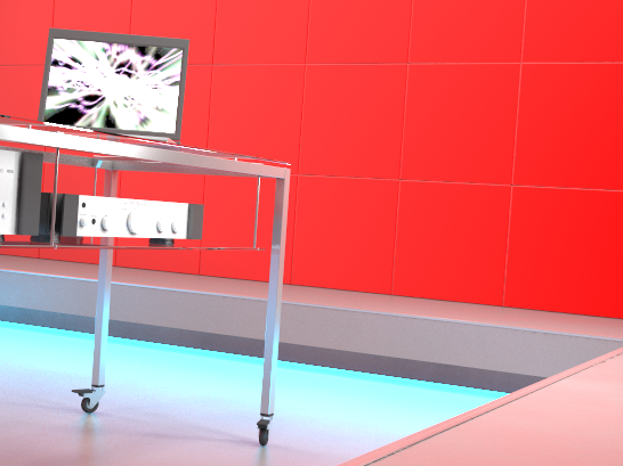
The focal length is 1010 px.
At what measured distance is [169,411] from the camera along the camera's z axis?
2791mm

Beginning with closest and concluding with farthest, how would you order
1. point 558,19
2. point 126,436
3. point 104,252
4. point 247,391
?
point 126,436, point 104,252, point 247,391, point 558,19

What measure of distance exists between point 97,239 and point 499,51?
242 centimetres

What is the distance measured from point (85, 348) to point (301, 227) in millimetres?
1150

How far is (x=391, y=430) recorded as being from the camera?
8.96 feet

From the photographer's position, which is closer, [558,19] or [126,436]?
[126,436]

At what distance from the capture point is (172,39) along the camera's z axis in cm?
250

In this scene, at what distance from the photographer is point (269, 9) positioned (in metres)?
4.67

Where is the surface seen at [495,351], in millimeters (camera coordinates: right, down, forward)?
(606, 391, 3301)

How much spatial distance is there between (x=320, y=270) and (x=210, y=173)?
2017 mm

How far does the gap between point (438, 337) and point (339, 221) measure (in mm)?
1194

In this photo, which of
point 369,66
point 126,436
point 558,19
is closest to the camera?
point 126,436

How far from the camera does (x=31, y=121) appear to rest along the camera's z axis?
170cm

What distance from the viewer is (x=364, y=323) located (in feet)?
11.6

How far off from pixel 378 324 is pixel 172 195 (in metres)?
1.74

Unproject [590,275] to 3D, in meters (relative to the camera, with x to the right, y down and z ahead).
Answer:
(1.10, 0.17, 3.95)

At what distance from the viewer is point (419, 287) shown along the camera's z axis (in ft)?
14.1

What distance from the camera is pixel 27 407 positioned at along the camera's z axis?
2736mm

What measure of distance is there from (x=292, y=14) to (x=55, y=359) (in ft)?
6.38

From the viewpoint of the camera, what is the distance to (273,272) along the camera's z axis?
246 cm

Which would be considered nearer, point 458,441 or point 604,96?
point 458,441

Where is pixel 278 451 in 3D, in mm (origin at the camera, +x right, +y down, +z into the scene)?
(-77, 520, 2398)

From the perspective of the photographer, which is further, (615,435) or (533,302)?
(533,302)
